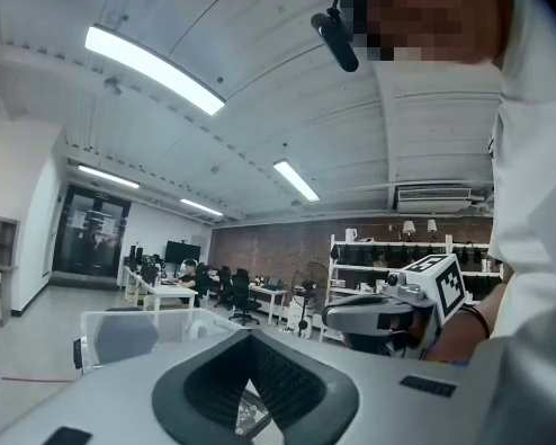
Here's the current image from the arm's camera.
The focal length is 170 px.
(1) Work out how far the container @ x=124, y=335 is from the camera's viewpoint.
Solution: 42.9 centimeters
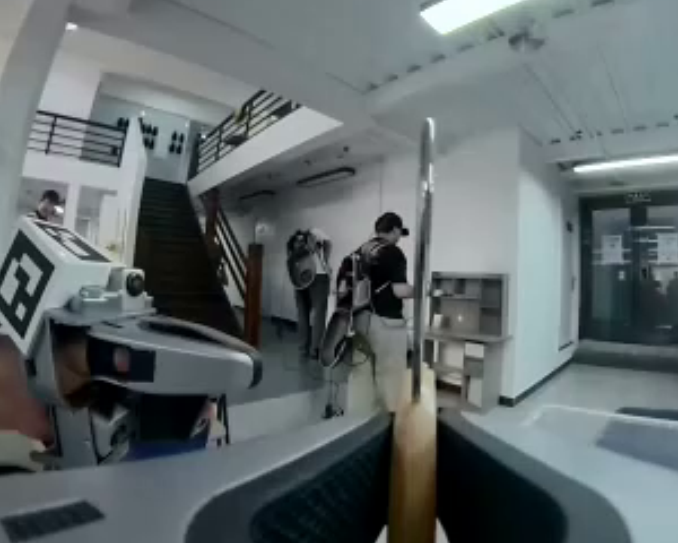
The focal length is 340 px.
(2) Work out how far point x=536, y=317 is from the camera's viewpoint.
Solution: 319.5 centimeters
